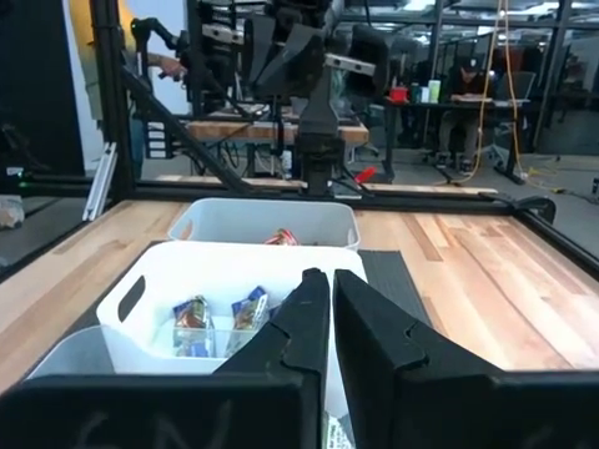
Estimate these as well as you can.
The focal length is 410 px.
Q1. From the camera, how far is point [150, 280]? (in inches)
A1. 14.5 inches

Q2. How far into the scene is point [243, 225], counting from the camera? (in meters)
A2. 0.524 meters

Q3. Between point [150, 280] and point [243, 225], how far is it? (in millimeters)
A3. 176 millimeters

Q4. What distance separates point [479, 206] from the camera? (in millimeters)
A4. 742 millimeters

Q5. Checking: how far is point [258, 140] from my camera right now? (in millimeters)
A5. 1604 millimeters

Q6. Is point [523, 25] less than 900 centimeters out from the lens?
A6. yes

